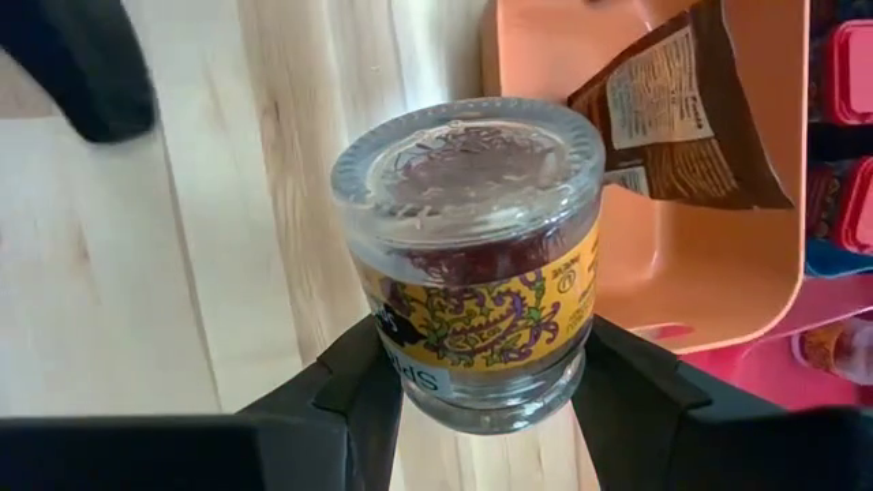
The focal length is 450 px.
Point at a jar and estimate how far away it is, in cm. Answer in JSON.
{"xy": [465, 183], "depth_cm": 6.4}
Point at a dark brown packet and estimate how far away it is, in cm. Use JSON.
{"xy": [686, 157], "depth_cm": 18.0}
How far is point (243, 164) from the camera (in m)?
0.216
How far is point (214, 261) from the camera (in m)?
0.216
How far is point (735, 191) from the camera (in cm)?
17.2
